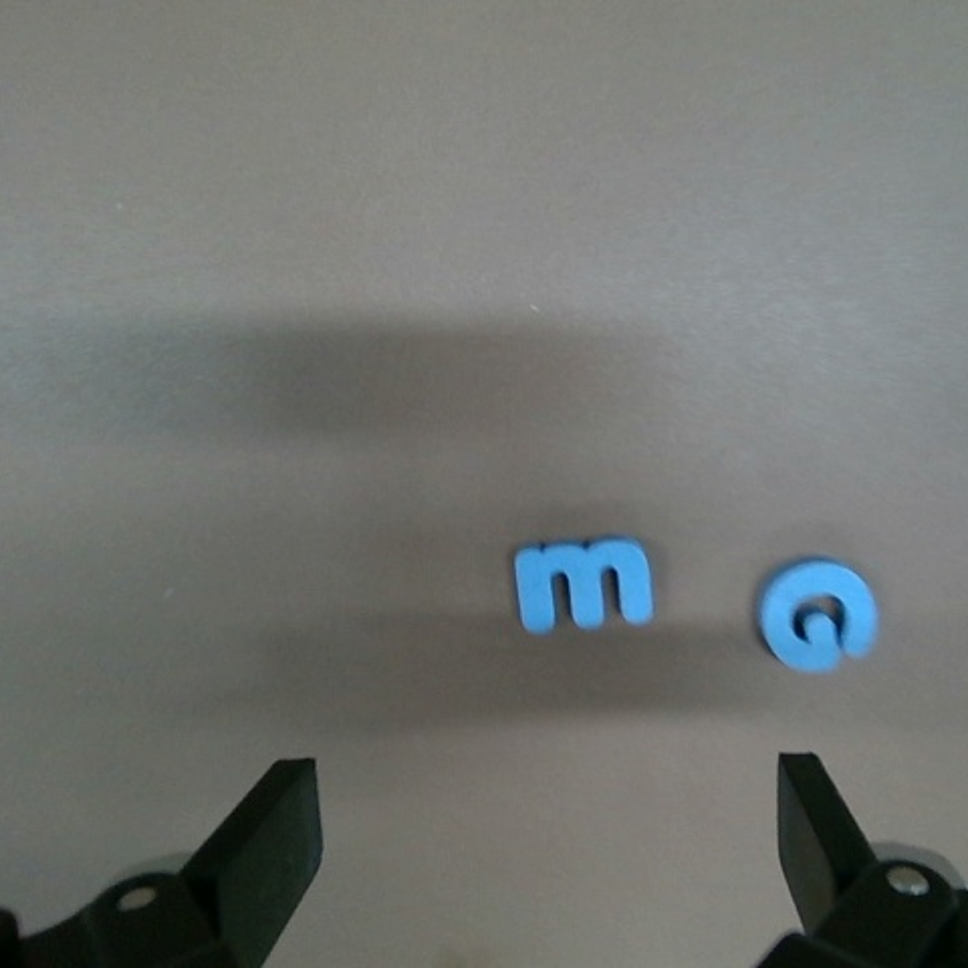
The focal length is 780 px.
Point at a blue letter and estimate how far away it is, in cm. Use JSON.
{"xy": [583, 563], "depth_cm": 21.3}
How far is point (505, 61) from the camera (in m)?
0.197
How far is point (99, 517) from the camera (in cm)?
21.5
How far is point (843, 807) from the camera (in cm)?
12.5
